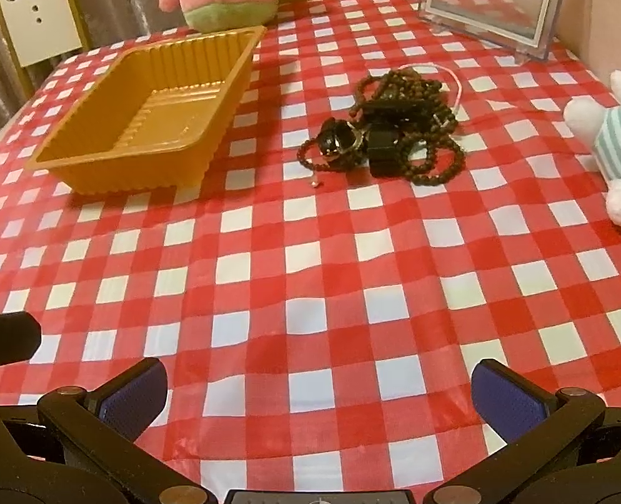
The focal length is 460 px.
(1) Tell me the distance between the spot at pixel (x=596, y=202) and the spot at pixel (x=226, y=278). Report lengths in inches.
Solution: About 12.2 in
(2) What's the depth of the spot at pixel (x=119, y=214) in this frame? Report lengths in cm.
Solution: About 43.3 cm
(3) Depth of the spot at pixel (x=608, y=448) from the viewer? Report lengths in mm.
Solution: About 73 mm
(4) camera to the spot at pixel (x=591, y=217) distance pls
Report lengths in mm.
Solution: About 329 mm
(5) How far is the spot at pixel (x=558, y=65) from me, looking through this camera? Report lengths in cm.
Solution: About 49.3 cm
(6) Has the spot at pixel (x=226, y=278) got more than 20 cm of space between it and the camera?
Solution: Yes
